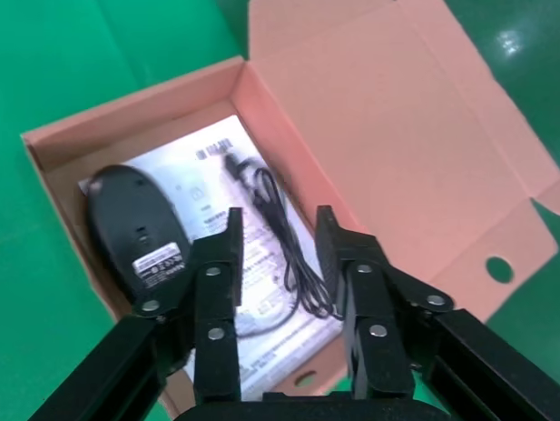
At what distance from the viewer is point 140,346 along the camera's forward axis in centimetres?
7.9

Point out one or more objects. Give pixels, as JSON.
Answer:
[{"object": "white leaflet", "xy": [210, 175]}]

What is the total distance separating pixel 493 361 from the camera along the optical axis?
0.077m

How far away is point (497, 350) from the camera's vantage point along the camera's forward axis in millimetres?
80

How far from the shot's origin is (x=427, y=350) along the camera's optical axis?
0.305 feet

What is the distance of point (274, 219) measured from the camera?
31.9 centimetres

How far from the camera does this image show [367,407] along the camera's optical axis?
0.203ft

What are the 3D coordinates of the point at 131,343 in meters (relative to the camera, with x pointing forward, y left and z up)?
(0.079, 0.031, -0.027)

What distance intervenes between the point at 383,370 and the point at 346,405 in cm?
1.4

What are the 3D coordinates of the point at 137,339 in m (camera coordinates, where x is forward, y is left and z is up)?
(0.080, 0.030, -0.027)

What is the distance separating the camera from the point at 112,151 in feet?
0.958

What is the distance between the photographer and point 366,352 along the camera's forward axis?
0.078 meters
